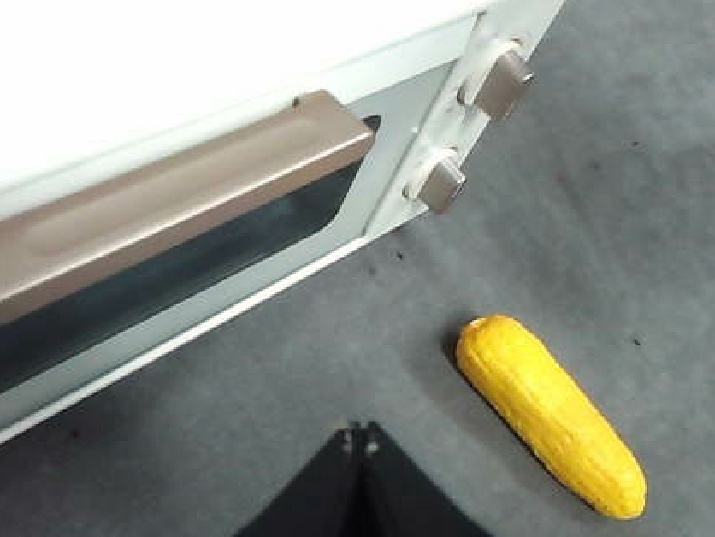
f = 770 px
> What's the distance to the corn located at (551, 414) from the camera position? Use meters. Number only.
0.427
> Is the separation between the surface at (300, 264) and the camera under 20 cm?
No.
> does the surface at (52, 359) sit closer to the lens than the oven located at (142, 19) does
No.
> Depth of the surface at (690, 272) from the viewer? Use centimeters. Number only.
56.3
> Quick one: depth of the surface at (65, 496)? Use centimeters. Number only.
36.3
